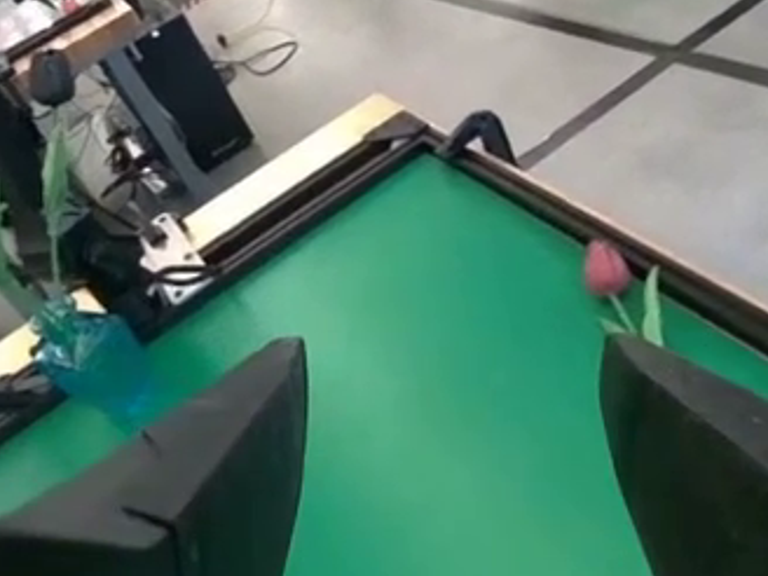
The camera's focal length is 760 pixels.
Tell me if the blue vase at pixel [90, 354] would slide into a 6 cm opening without touching the sides. True or false?
false

what length is the blue vase at pixel [90, 354]
Round it.
roughly 13 cm

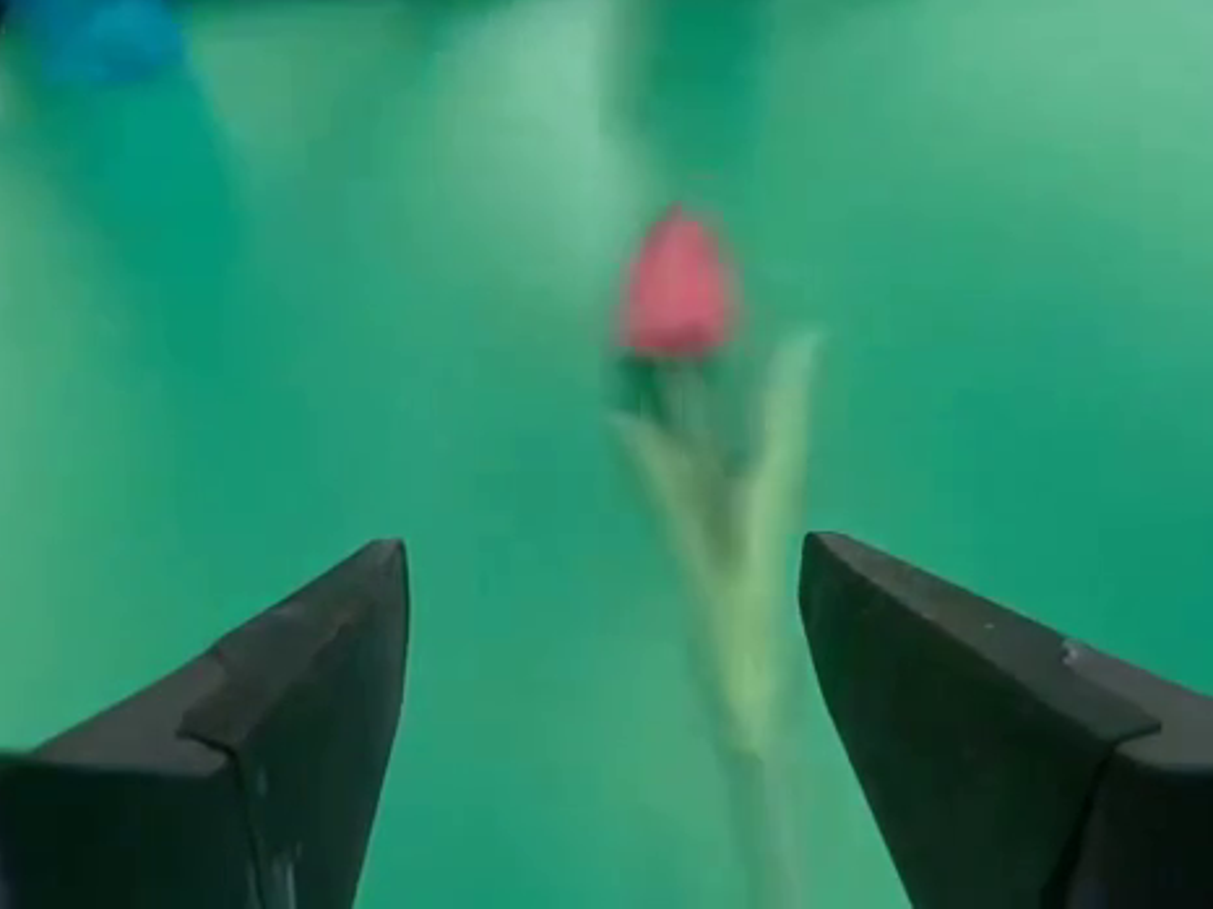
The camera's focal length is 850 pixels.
Tell me if the red tulip would slide into a 1.9 cm opening without touching the sides. True or false?
false

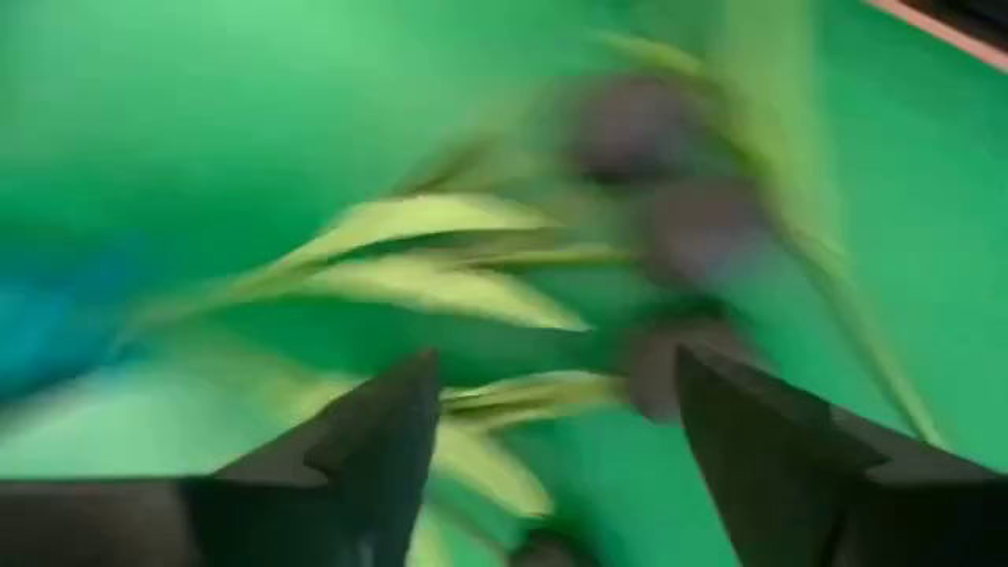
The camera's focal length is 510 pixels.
Tell me if the dark maroon tulip at pixel [638, 117] would slide into a 2 cm opening without touching the sides. True or false?
false

